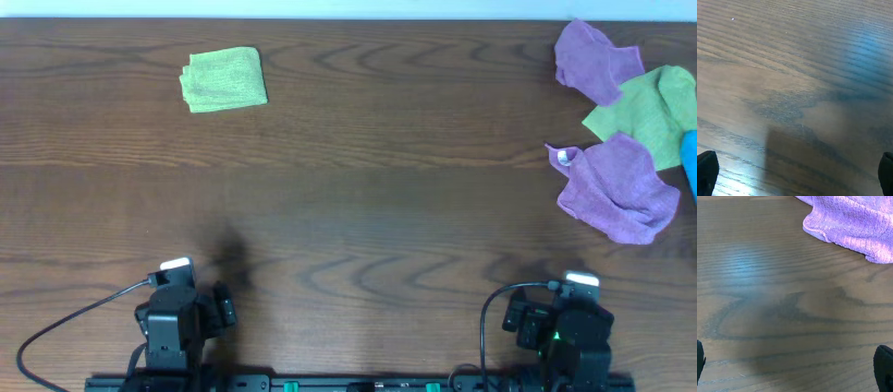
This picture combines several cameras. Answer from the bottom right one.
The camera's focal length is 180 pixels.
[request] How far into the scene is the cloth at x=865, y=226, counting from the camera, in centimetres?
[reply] It's 25.5 cm away.
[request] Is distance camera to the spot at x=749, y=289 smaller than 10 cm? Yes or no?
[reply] No.
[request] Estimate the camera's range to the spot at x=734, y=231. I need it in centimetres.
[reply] Somewhere near 25.8 cm.
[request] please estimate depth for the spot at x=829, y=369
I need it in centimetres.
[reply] Depth: 20.1 cm.
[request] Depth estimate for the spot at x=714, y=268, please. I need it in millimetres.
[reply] Close to 227 mm.
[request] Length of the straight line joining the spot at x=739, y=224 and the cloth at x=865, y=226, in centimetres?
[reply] Somewhere around 18.6 cm.
